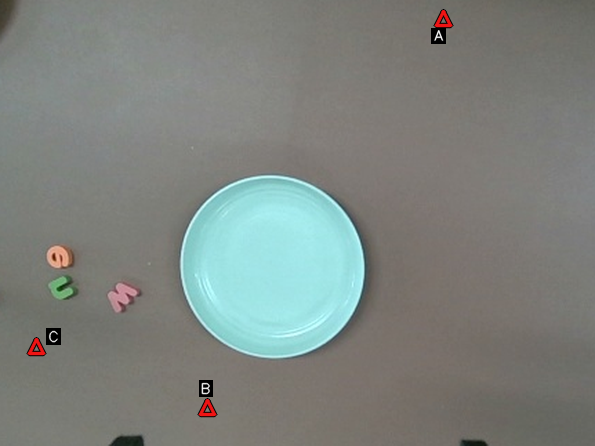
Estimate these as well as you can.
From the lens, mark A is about 55.5 cm away.
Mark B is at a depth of 62.6 cm.
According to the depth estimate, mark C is 65.1 cm from the camera.
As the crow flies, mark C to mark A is 59.2 cm.
